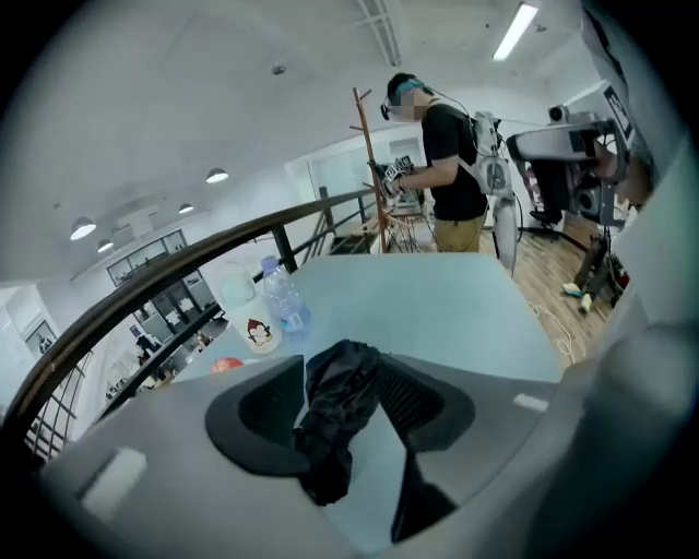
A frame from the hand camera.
Q: Which one is closer to the lens, pixel (338, 128) or pixel (404, 150), in this image?
A: pixel (338, 128)
Q: Need to know the nearer one: pixel (291, 152) or pixel (461, 253).
A: pixel (461, 253)
Q: Can you tell how far pixel (224, 149) is from the camera? Say it as you would aloud.
A: ten feet
Q: Judging from the image, how far is pixel (492, 275) from pixel (404, 150)? Say it as you would aloud.
A: eighteen feet
Q: Please tell me the depth of pixel (357, 182) as seen from the camera. Say it as you would aloud.
A: sixteen feet
Q: Measure pixel (224, 149) to pixel (357, 182), straight line. Say it as you would aloud.
A: thirteen feet
